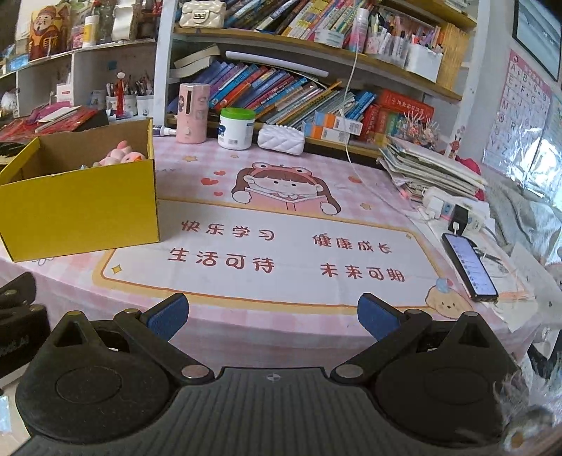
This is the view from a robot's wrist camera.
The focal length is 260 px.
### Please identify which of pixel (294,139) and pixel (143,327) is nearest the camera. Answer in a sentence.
Of the two, pixel (294,139) and pixel (143,327), the one nearest the camera is pixel (143,327).

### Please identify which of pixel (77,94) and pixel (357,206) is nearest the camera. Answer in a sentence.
Of the two, pixel (77,94) and pixel (357,206), the one nearest the camera is pixel (357,206).

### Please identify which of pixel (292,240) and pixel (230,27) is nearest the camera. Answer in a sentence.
Of the two, pixel (292,240) and pixel (230,27), the one nearest the camera is pixel (292,240).

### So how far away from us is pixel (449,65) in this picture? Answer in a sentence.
Measured from the camera, pixel (449,65) is 57.0 cm away.

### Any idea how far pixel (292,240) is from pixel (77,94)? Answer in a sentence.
Pixel (292,240) and pixel (77,94) are 98.7 cm apart.

